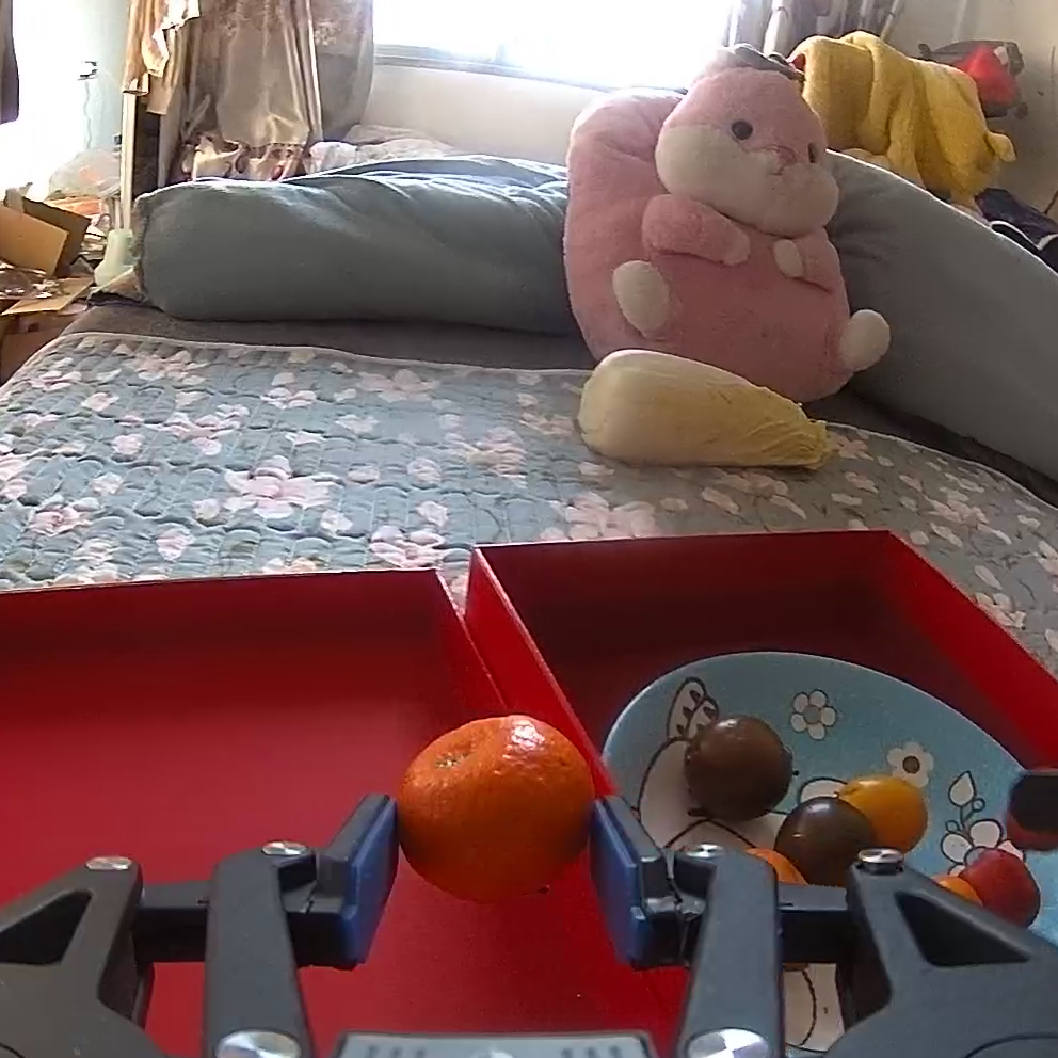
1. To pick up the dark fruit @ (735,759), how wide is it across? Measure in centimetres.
approximately 3.8 centimetres
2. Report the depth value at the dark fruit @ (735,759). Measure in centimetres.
approximately 27.5 centimetres
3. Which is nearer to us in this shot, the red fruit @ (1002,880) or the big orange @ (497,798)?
the big orange
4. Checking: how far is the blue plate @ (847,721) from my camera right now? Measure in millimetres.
approximately 326 millimetres
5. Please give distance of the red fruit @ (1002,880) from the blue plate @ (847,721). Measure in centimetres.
approximately 10.8 centimetres
